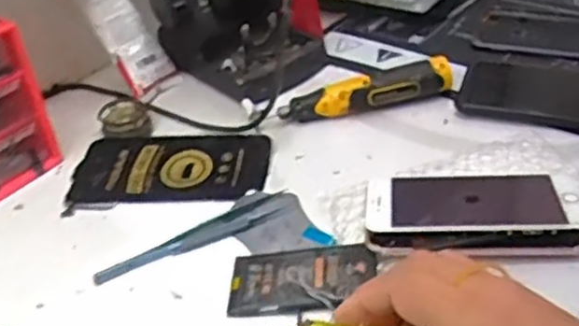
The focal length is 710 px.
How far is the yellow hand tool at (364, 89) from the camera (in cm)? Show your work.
Edges: (277, 115), (452, 71)
Physical size across the line of sight ≈ 14.6 cm
Size in the image = √((452 - 277)² + (115 - 71)²) = 180 px
Distance = focal length · physical size / size in the image = 710 · 14.6 / 180 = 57.6 cm
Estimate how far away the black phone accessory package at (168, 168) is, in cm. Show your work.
Edges: (72, 174), (269, 164)
Physical size across the line of sight ≈ 14.6 cm
Size in the image = √((269 - 72)² + (174 - 164)²) = 197 px
Distance = focal length · physical size / size in the image = 710 · 14.6 / 197 = 52.6 cm
